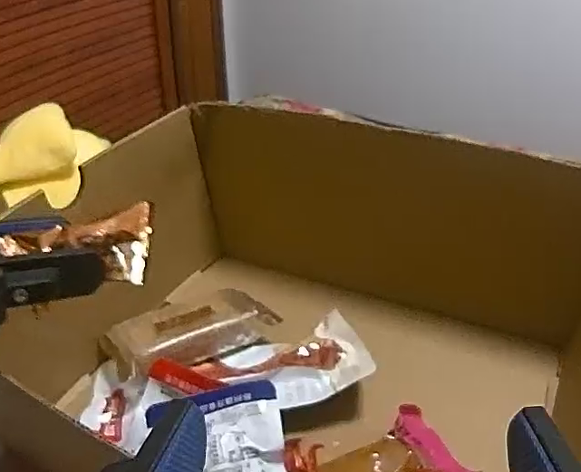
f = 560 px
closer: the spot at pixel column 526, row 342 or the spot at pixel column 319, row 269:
the spot at pixel column 526, row 342
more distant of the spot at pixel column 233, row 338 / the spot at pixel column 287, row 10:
the spot at pixel column 287, row 10
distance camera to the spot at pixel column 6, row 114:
91.7 cm
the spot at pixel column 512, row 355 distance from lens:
31.8 cm
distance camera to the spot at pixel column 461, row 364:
31.9 cm
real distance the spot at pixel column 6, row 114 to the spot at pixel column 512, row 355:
94.0 cm
